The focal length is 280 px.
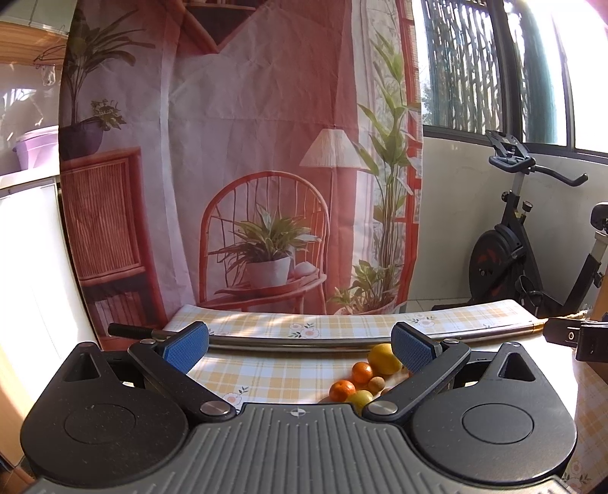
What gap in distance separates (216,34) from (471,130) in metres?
1.578

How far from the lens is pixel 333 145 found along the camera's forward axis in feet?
2.675

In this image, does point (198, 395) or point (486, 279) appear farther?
point (486, 279)

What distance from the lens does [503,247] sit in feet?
3.696

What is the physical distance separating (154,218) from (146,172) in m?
0.113

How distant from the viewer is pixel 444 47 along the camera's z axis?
4.128ft

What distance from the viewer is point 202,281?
0.736 m

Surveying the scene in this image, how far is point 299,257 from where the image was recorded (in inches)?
34.24

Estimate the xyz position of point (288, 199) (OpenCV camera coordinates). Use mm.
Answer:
(-29, -162, 791)

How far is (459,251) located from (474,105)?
37.61 inches

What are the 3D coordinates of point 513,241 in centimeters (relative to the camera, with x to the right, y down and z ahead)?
(100.3, -7.3, 105.0)

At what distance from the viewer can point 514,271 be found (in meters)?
1.039

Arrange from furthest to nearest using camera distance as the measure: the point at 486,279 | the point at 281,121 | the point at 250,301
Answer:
the point at 486,279 → the point at 250,301 → the point at 281,121

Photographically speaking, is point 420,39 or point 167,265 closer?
point 167,265

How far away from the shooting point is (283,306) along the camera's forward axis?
2.890 ft

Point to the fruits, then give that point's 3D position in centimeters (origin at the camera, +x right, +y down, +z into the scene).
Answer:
(365,376), at (10.7, 19.1, 41.8)

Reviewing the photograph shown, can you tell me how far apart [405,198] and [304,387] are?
0.872 m

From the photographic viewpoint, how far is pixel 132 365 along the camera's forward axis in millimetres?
81
